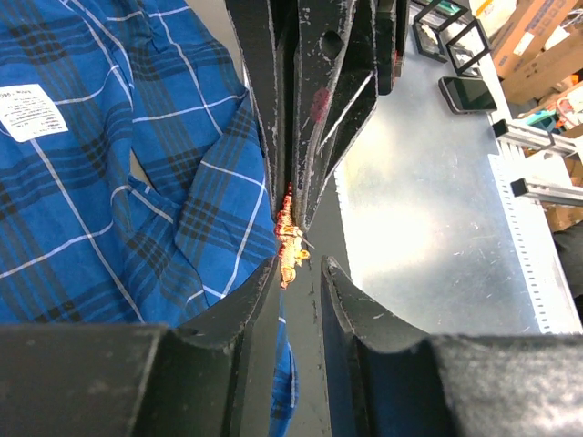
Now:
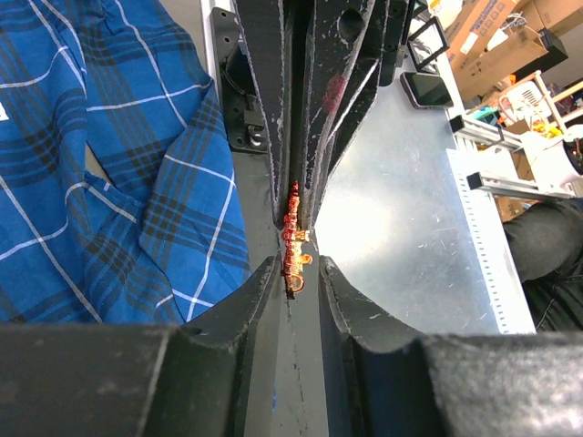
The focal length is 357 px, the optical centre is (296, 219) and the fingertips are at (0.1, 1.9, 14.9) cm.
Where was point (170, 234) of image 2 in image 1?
[203, 234]
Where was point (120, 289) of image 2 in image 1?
[155, 282]
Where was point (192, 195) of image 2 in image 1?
[225, 198]
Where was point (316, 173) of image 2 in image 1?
[307, 175]
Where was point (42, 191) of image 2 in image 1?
[93, 193]
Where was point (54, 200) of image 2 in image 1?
[102, 201]
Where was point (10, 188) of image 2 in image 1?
[66, 190]
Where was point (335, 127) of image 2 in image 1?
[328, 134]
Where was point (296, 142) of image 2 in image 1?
[290, 147]
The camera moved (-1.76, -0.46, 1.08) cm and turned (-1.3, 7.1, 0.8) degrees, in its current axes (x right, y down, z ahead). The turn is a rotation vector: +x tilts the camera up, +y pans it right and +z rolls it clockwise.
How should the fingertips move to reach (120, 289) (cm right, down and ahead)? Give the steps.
In image 1: (155, 282)
Lens distortion: small
With the camera's turn undone = (155, 282) rotated by (1.3, -7.1, -0.8) degrees = (103, 280)
Shift in x = 103 - 120 = -17 px
Pixels from centre = 103 - 296 = -193 px
Depth = (focal length × move right - pixels from centre × move ahead) / shift = (357 × (-1.76) - (-193) × 1.08) / (-17) = (-628.32 - (-208.44)) / (-17) = -419.88 / (-17) = 24.7 cm
Right of the camera = (x - centre x) × depth / focal length = (120 - 296) × 24.7 / 357 = -12.2 cm
Down from the camera = (y - centre y) × depth / focal length = (289 - 219) × 24.7 / 357 = 4.8 cm
From the fingertips = (right, down, depth) - fingertips = (-12.2, 4.8, 24.7) - (0.1, 1.9, 14.9) = (-12.3, 2.9, 9.8) cm
If I closed now, would that point be between the fingertips? no
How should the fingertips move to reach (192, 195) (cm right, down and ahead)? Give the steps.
In image 1: (225, 198)
Lens distortion: small
With the camera's turn undone = (225, 198) rotated by (1.3, -7.1, -0.8) degrees = (177, 190)
Shift in x = 177 - 192 = -15 px
Pixels from centre = 177 - 296 = -119 px
Depth = (focal length × move right - pixels from centre × move ahead) / shift = (357 × (-1.76) - (-119) × 1.08) / (-15) = (-628.32 - (-128.52)) / (-15) = -499.8 / (-15) = 33.3 cm
Right of the camera = (x - centre x) × depth / focal length = (192 - 296) × 33.3 / 357 = -9.7 cm
Down from the camera = (y - centre y) × depth / focal length = (195 - 219) × 33.3 / 357 = -2.2 cm
From the fingertips = (right, down, depth) - fingertips = (-9.7, -2.2, 33.3) - (0.1, 1.9, 14.9) = (-9.8, -4.1, 18.4) cm
If I closed now, would that point be between the fingertips? no
